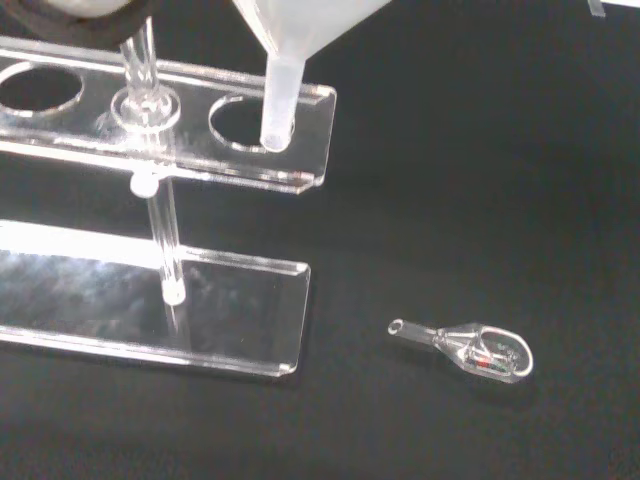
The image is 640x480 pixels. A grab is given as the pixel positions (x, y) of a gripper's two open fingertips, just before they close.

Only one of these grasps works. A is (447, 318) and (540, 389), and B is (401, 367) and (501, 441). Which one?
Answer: A

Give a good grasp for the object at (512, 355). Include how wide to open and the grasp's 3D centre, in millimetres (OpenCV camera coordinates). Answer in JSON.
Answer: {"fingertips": [[452, 373], [464, 317]], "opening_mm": 51, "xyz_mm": [103, 79, 464]}

